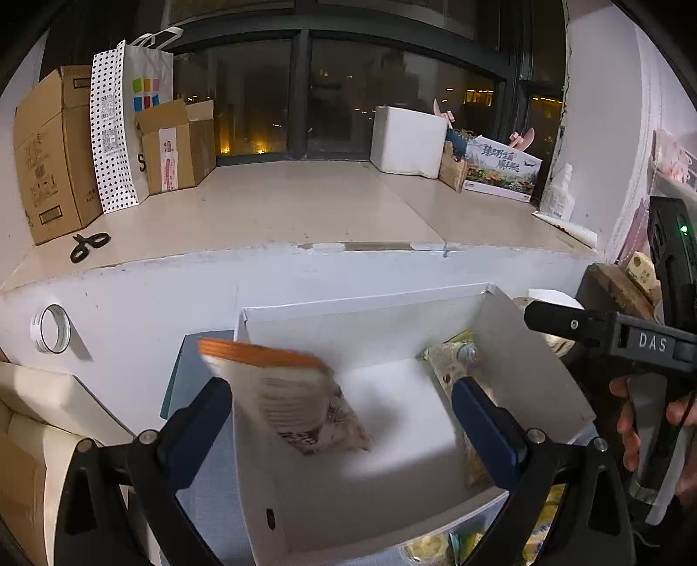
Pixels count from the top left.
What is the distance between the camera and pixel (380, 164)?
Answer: 61.9 cm
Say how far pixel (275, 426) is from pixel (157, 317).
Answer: 28.5 cm
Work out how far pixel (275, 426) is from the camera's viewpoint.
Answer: 15.5 cm
